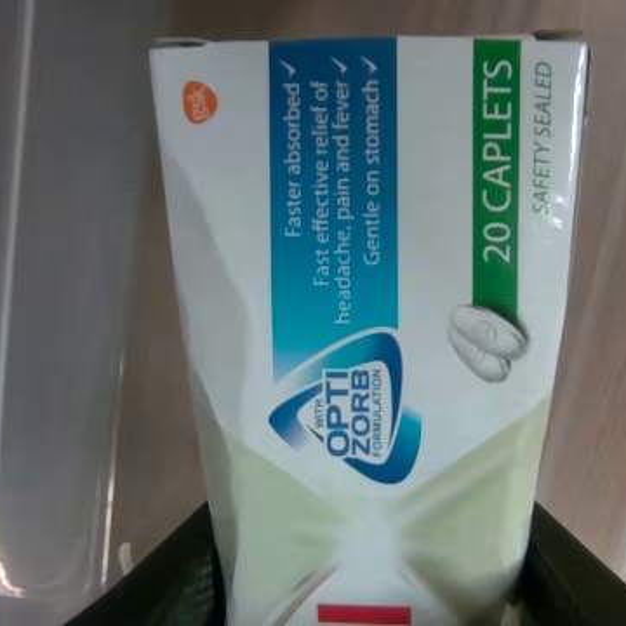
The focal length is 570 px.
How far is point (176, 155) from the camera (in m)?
0.066
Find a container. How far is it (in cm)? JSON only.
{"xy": [19, 480], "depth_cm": 19.6}
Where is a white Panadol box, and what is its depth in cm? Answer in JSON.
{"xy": [371, 155], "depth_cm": 6.4}
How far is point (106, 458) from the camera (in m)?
0.196
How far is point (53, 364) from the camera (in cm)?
18.9
